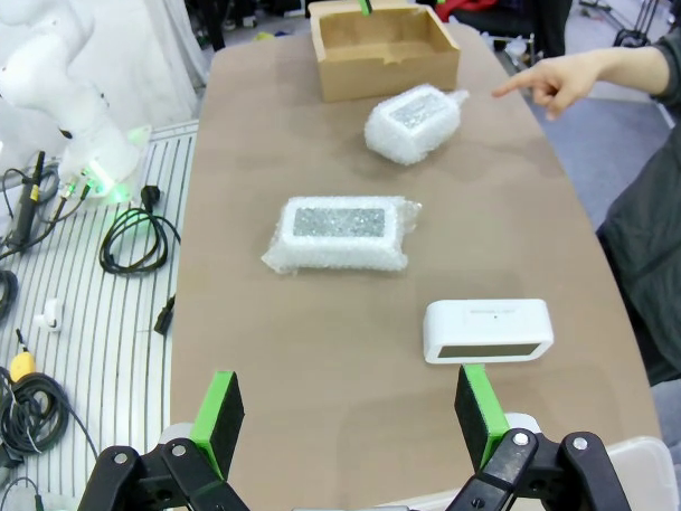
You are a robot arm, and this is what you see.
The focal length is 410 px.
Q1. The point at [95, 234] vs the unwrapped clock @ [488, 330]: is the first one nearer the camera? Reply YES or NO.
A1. NO

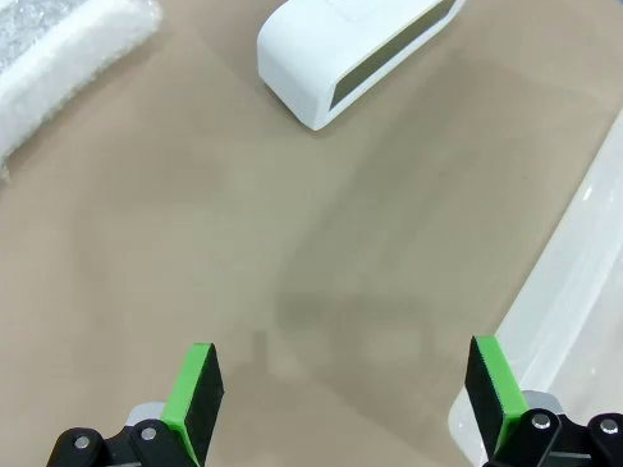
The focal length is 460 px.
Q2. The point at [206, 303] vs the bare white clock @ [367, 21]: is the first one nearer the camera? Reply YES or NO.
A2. NO

